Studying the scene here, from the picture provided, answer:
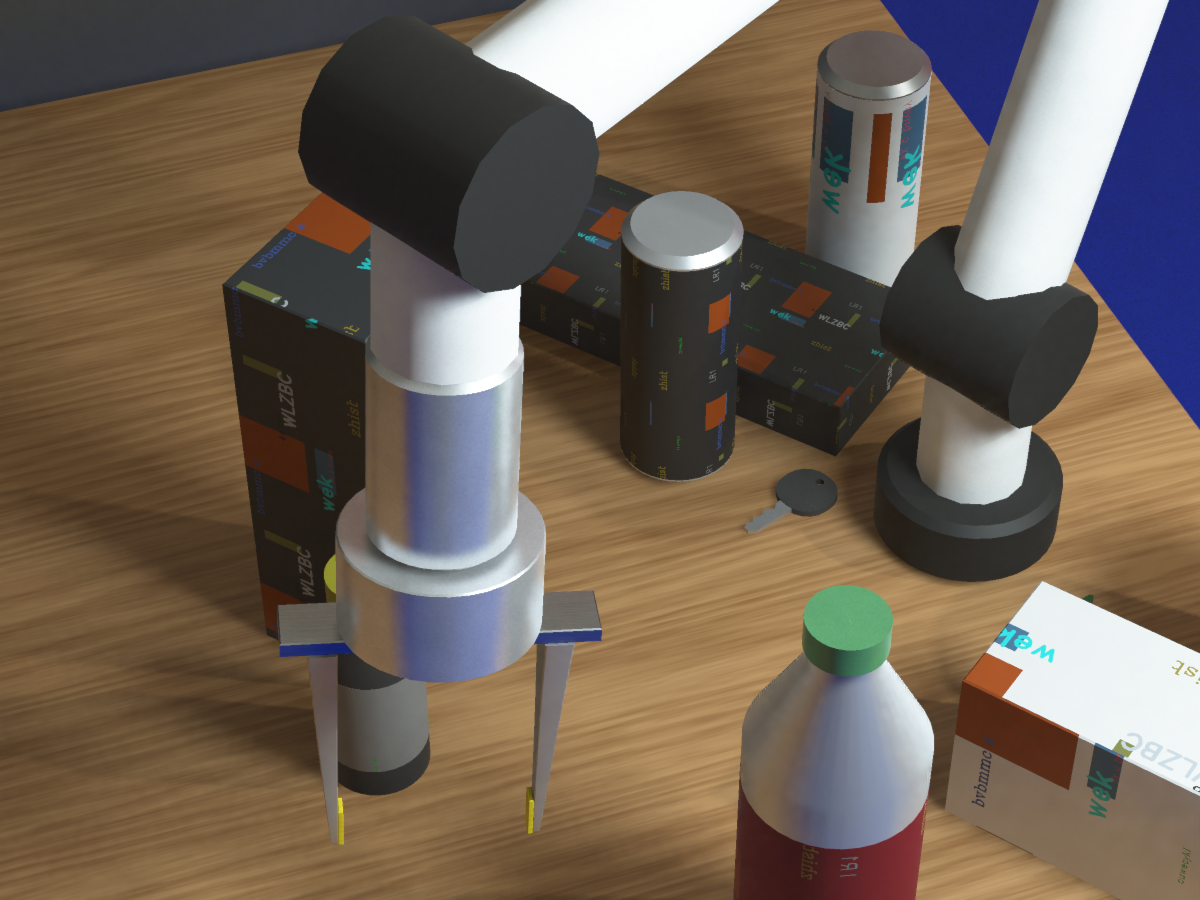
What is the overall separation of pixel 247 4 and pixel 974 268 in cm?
56.3

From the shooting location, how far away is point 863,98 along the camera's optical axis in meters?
1.25

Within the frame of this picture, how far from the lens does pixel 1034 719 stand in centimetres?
104.9

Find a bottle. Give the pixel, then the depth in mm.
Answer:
(834,765), 931 mm

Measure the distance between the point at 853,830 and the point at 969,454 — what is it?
275 mm

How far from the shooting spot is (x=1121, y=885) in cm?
107.7

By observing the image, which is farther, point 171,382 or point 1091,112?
point 171,382

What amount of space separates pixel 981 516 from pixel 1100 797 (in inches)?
6.87

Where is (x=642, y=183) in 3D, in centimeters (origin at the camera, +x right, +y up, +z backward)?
(2.2, 13.8, -141.7)

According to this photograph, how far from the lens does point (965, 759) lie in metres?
1.09

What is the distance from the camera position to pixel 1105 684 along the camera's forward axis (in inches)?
41.66

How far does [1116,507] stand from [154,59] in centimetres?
61.6

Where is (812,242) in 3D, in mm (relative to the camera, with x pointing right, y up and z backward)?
(103, 101, -1331)

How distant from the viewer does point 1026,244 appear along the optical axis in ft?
3.65

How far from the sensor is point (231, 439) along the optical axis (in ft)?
4.19

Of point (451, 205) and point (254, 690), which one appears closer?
point (451, 205)

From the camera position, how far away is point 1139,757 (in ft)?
3.38

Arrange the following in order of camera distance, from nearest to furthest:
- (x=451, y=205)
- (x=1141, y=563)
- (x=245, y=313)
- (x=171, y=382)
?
1. (x=451, y=205)
2. (x=245, y=313)
3. (x=1141, y=563)
4. (x=171, y=382)
